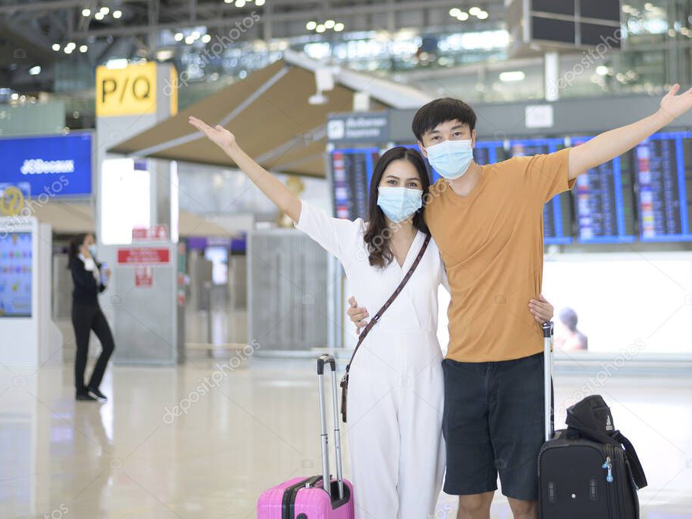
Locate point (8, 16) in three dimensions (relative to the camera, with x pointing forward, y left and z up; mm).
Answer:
(18406, 7022, 5052)

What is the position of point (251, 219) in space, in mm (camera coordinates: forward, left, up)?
(29646, 3191, 1359)

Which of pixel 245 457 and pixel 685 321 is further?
pixel 685 321

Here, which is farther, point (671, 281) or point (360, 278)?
point (671, 281)

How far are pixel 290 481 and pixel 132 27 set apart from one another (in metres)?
21.7

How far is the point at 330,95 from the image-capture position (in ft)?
36.7

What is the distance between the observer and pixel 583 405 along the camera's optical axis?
2.50 metres

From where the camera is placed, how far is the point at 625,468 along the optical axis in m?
2.40

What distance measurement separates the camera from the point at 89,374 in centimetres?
1012

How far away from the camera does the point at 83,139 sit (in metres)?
14.9

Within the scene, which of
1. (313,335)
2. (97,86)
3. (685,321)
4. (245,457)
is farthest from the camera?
(97,86)

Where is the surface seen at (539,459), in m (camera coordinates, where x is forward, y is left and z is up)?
(2.43, -0.54, -0.56)

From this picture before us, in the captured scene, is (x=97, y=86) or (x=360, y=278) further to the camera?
(x=97, y=86)

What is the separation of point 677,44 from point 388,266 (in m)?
18.4

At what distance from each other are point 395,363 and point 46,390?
695 centimetres

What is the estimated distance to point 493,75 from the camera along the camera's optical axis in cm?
2209

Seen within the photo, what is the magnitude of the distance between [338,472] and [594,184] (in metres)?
6.85

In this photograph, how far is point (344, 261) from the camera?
275 cm

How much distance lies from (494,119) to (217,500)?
613 cm

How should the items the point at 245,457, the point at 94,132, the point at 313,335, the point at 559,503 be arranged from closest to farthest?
the point at 559,503 < the point at 245,457 < the point at 313,335 < the point at 94,132

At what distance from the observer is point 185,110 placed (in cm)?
1084

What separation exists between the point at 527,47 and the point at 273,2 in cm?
1440

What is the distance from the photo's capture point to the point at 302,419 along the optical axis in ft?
21.5
